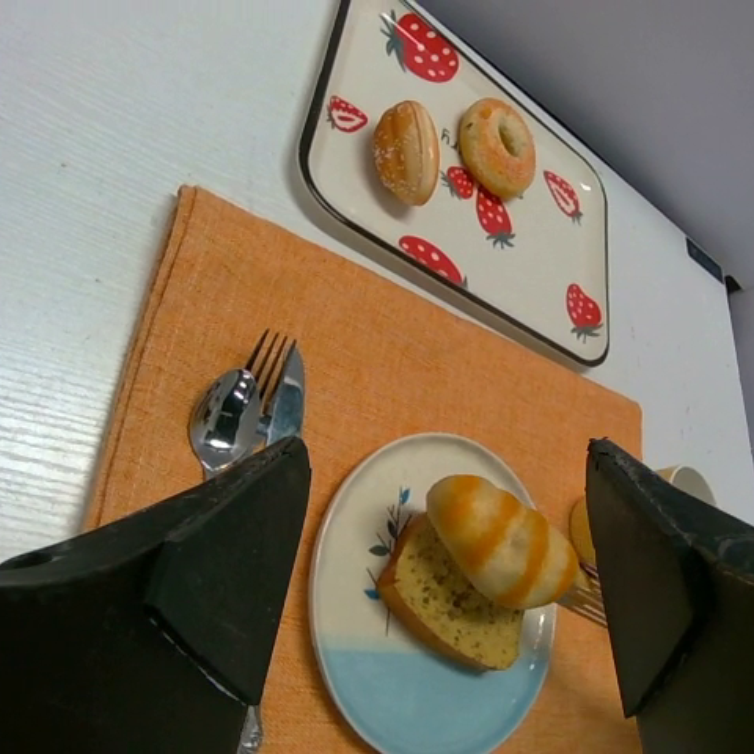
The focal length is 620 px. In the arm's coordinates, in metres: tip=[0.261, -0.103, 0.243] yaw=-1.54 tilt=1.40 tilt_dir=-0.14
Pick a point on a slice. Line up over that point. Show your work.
Slice: at (424, 588)
Going straight down, the gripper lands at: (134, 560)
Offset right in the picture ≈ 0.157 m
Offset up in the picture ≈ 0.000 m
Picture right, in the arm's axes = (cos(yaw), sin(yaw)) = (cos(-1.54), sin(-1.54)) = (0.031, -1.000)
Picture up, in the arm's axes = (-sin(yaw), cos(yaw)) = (1.000, 0.031)
Move = offset right · picture right + offset up · picture up = 0.157 · (0.031, -1.000) + 0.000 · (1.000, 0.031) = (0.005, -0.157) m
Target = tip + move = (0.261, -0.103) + (0.005, -0.157) = (0.266, -0.260) m
Length of the move = √(0.005² + (-0.157)²) = 0.157 m
Lined up to begin with (within 0.02 m)? 0.157 ≥ 0.02, so no
